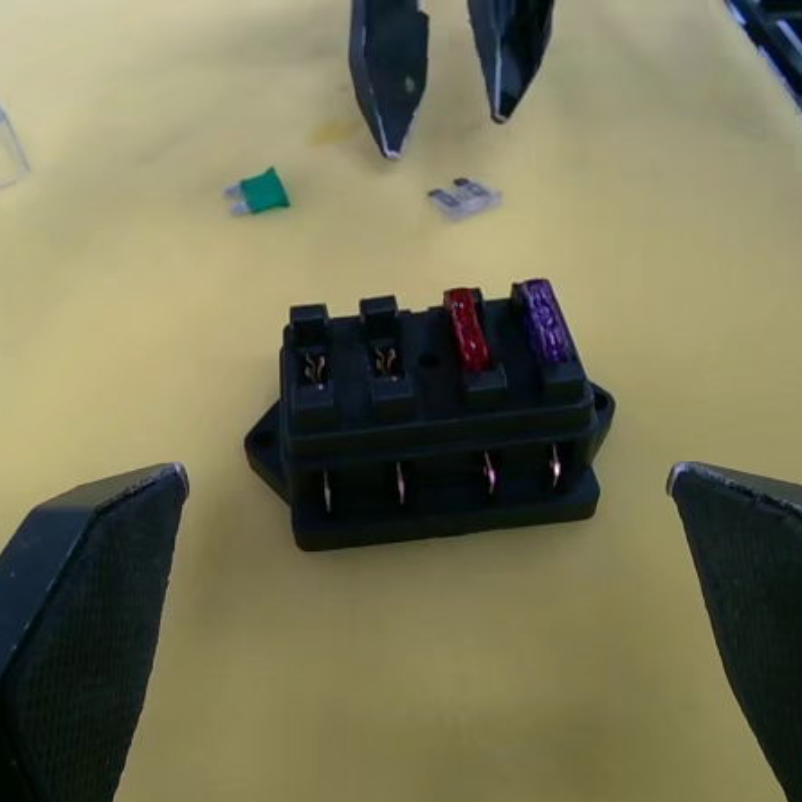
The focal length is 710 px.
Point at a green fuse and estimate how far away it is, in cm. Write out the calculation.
Pixel: (260, 193)
Opposite edges: (233, 205), (282, 186)
Apparent size = sqrt((282 - 233)**2 + (205 - 186)**2) = 53 px
True size ~ 1.7 cm
Depth = focal length * true size / apparent size = 710 * 1.7 / 53 = 22.8 cm
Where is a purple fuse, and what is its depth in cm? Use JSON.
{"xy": [545, 323], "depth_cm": 13.5}
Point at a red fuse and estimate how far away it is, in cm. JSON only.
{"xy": [460, 298], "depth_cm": 14.1}
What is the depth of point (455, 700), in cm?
12.4
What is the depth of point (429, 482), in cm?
14.3
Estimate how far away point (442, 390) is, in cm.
13.8
